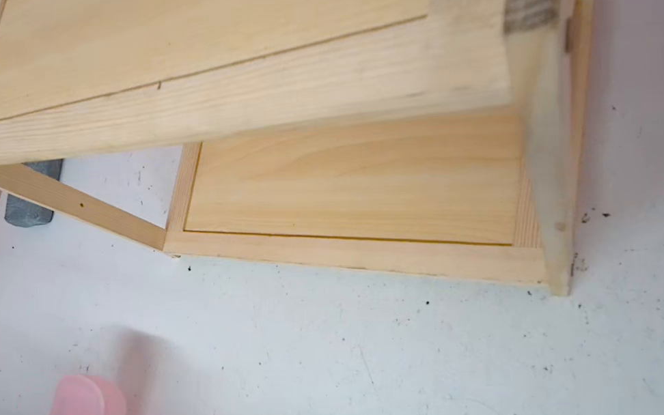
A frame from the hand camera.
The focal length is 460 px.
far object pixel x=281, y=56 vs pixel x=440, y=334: pixel x=440, y=334
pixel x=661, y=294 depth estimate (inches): 11
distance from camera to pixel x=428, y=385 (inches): 12
